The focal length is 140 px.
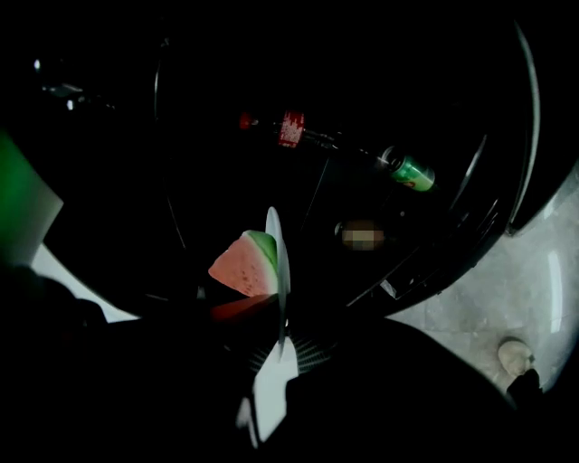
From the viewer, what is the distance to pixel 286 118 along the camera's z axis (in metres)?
0.152

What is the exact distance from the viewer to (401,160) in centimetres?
16.4

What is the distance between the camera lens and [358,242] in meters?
0.308

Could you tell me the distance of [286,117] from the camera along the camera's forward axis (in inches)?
5.99

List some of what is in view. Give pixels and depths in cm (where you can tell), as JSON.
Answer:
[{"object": "plate", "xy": [283, 264]}, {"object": "green bottle", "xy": [412, 172], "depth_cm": 16.4}, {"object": "red label", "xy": [292, 127], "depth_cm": 16.1}]

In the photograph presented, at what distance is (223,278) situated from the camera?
0.118 meters
